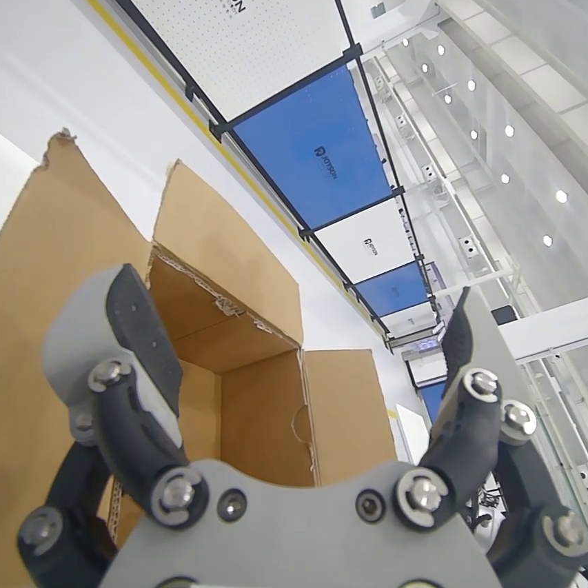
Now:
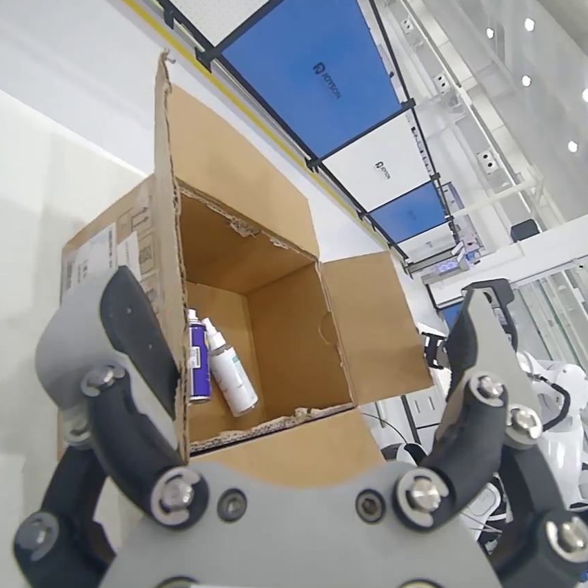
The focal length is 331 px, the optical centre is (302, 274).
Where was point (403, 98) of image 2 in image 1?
[393, 183]
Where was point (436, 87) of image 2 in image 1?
[424, 176]
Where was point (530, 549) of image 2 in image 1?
on the gripper
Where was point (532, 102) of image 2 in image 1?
[510, 197]
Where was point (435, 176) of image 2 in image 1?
[419, 256]
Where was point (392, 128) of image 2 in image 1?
[382, 209]
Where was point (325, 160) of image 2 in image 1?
[317, 232]
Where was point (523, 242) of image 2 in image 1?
[501, 327]
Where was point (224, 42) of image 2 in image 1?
[237, 119]
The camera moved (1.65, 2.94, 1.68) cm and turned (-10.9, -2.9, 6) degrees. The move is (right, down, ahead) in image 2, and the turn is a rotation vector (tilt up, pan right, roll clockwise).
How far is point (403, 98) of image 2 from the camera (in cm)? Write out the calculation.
Same point in image 1: (393, 183)
Lens distortion: small
With the camera's turn undone = (393, 183) rotated by (10.9, 2.9, -6) degrees = (405, 97)
Shift in x = 405 - 403 = 2 px, too small to triangulate
Depth: about 286.0 cm
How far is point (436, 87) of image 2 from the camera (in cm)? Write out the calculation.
Same point in image 1: (424, 176)
Lens distortion: small
With the camera's turn undone = (424, 176) rotated by (10.9, 2.9, -6) degrees = (439, 85)
Shift in x = 439 - 436 = 3 px, too small to triangulate
Depth: about 550.4 cm
